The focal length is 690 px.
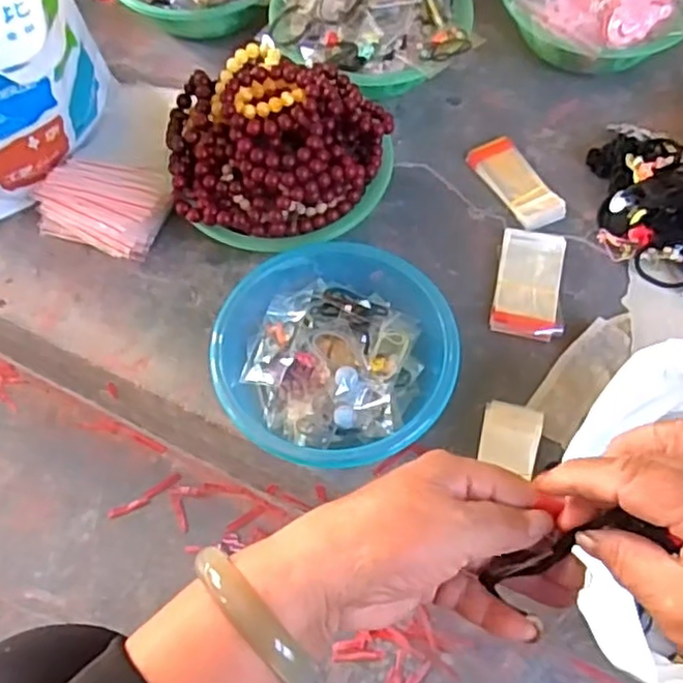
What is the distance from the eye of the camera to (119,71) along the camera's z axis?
90.9cm

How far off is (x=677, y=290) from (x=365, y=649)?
0.518 m

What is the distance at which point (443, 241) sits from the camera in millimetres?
782

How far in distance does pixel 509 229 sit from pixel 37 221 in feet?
1.753

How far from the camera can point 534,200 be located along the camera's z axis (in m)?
0.786

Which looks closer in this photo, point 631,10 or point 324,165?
point 324,165

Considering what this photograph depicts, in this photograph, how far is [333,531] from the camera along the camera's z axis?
27.3cm

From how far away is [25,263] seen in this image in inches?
30.75

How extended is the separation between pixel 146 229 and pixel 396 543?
57.3 cm

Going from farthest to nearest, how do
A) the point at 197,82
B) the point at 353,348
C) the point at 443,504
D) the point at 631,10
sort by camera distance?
the point at 631,10, the point at 197,82, the point at 353,348, the point at 443,504

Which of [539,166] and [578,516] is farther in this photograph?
[539,166]

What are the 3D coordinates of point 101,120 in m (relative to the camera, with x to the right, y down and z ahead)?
(-0.288, -0.264, 0.845)

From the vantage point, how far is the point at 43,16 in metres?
0.642

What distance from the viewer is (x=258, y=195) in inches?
27.41

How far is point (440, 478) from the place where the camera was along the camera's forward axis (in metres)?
0.290

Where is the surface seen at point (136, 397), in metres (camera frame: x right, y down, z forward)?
(-0.223, 0.062, 0.742)

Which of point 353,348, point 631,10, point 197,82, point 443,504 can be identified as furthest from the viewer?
point 631,10

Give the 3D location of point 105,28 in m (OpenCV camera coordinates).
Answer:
(-0.316, -0.416, 0.946)

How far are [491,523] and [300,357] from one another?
395 mm

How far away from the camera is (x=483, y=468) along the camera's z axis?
0.304m

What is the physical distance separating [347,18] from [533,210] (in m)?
0.309

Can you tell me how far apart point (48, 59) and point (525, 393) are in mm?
555

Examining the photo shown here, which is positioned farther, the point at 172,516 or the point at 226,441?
the point at 172,516
